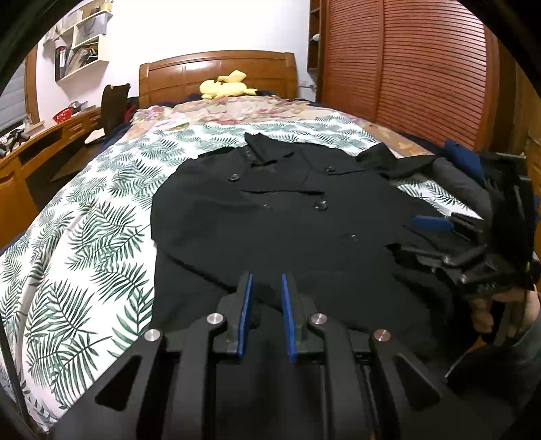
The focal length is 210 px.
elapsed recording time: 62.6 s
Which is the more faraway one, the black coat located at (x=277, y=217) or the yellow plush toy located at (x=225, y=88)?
The yellow plush toy
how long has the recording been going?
62.6 s
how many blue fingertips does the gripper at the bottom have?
two
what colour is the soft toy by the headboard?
yellow
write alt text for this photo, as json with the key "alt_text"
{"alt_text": "a black garment spread out on a bed with leaf-patterned bedding, with robotic grippers in the foreground"}
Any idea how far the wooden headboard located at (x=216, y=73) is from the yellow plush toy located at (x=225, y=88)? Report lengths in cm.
Roughly 25.2 centimeters
